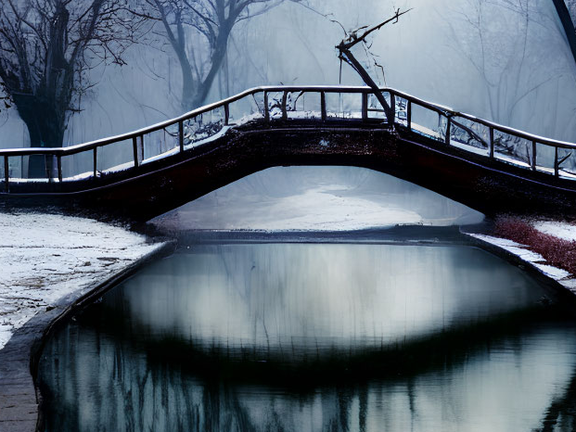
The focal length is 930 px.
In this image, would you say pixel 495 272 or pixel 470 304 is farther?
pixel 495 272

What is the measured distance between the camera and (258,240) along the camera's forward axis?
71.3 ft

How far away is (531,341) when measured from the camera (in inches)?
387

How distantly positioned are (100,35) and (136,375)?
2022 cm

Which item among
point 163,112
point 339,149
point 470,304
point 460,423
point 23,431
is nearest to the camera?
point 23,431

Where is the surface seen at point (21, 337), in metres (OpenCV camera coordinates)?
(-2.46, 1.13, 8.49)

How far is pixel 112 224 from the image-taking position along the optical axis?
2126 centimetres

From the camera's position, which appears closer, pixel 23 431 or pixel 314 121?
pixel 23 431

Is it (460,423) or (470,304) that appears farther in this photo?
(470,304)

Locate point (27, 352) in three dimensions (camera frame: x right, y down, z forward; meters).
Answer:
(-2.24, 1.18, 7.90)

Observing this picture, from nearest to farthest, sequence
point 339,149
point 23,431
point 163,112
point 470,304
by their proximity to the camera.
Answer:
point 23,431 → point 470,304 → point 339,149 → point 163,112

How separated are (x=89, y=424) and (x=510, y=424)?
3090 millimetres

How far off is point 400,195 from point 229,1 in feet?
47.7

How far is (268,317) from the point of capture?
11.4 metres

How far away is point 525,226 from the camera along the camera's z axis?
66.4 ft

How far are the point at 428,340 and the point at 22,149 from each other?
51.7 ft

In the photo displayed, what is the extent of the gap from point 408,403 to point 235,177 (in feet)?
48.1

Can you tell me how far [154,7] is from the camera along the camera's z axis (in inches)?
1379

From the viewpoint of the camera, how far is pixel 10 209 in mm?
22221

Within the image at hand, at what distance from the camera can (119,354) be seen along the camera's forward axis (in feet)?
29.7

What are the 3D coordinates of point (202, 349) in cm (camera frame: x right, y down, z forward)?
(-87, 136, 946)

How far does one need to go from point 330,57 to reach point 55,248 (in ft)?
158

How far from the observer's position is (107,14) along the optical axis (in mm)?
26875
